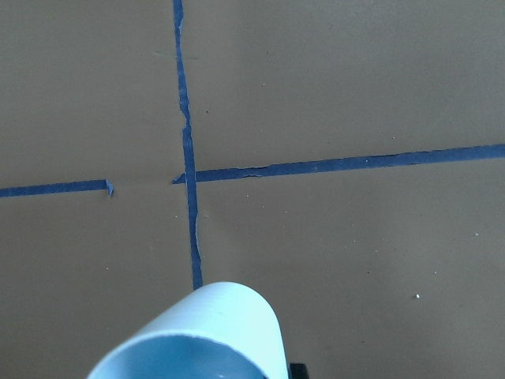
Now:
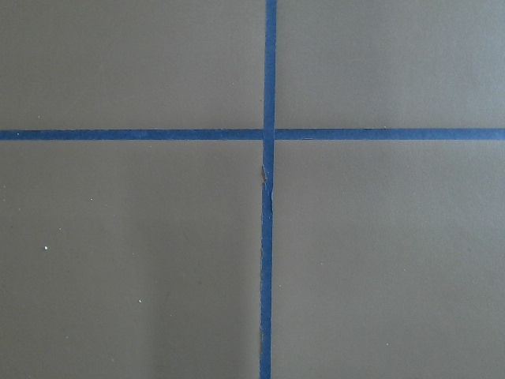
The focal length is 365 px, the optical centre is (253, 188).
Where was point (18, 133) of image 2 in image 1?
[367, 160]
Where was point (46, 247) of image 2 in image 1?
[418, 295]
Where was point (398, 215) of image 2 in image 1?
out of view
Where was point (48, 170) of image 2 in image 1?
[412, 201]
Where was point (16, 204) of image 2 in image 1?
[373, 246]
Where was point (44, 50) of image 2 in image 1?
[393, 55]
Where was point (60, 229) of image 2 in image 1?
[435, 272]
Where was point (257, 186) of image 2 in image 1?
out of view
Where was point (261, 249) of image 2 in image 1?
out of view
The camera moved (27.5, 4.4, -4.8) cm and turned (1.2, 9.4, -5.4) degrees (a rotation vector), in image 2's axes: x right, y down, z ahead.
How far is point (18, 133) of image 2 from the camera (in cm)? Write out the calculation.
Same point in image 1: (367, 160)
Lens distortion: small
Corrected for the turn = (367, 160) rotated by (-1.2, -9.4, 5.4) degrees = (306, 176)
Parallax in x = 306 − 18 = 288 px
Pixels from centre = 306 − 253 = 53 px
Depth = (focal length × move right − pixels from centre × move ahead) / parallax = (365 × 27.5 − 53 × (-4.8)) / 288 = (10037.5 − (-254.4)) / 288 = 10291.9 / 288 = 35.7 cm
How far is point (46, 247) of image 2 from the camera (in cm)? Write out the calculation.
Same point in image 1: (418, 295)
Lens distortion: small
Corrected for the turn = (418, 295) rotated by (-1.2, -9.4, 5.4) degrees = (341, 309)
Parallax in x = 341 − 46 = 295 px
Pixels from centre = 341 − 253 = 88 px
Depth = (focal length × move right − pixels from centre × move ahead) / parallax = (365 × 27.5 − 88 × (-4.8)) / 295 = (10037.5 − (-422.4)) / 295 = 10459.9 / 295 = 35.5 cm
